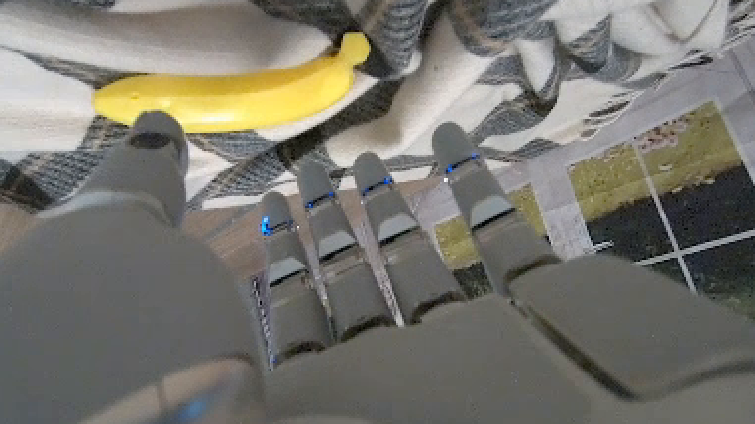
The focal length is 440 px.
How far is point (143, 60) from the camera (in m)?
0.219
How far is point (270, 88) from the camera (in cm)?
28.0
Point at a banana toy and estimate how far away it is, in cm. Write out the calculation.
Location: (260, 100)
Opposite edges: (113, 120), (351, 71)
Size in the image = √((351 − 113)² + (120 − 71)²) = 243 px
Actual size ≈ 15.5 cm
Depth = focal length × actual size / size in the image = 440 × 15.5 / 243 = 28.1 cm
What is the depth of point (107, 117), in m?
0.282
